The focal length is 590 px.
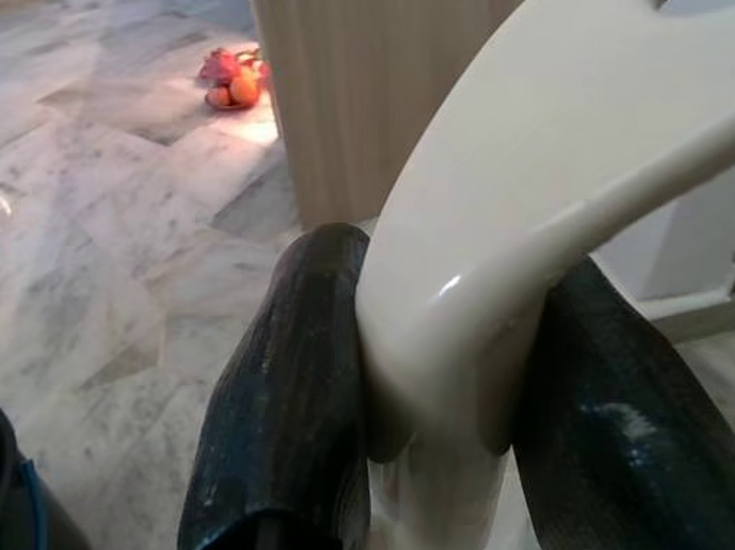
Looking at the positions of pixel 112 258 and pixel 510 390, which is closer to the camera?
pixel 510 390

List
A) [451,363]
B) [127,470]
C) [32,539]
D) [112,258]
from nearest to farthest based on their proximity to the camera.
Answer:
1. [451,363]
2. [32,539]
3. [127,470]
4. [112,258]

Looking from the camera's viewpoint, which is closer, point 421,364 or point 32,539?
point 421,364

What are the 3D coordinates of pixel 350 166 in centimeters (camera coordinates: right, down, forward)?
(-3.4, -21.3, 114.2)

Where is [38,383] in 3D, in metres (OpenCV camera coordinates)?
(-0.570, 0.187, 1.011)

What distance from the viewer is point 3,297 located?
1.175 m

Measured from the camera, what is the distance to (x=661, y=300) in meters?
0.900

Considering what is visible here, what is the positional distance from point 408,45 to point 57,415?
0.856 metres

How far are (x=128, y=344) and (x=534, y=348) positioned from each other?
1.094m

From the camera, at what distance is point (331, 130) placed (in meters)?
1.082

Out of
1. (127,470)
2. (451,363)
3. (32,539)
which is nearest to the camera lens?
(451,363)

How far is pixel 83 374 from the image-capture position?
1.015 meters

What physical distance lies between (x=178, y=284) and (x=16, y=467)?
0.592m

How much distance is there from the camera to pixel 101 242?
1.269 m

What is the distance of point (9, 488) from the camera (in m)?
0.573

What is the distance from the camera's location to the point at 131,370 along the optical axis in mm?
1013

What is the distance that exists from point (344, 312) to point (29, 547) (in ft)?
2.307

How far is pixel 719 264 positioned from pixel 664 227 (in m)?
0.120

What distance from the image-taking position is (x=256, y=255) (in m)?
1.195

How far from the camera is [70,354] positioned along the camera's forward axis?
1052mm

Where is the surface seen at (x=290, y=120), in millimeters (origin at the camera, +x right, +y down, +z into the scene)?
(-139, -281, 1052)

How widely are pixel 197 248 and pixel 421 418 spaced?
4.002 ft

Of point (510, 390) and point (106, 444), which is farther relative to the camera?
point (106, 444)
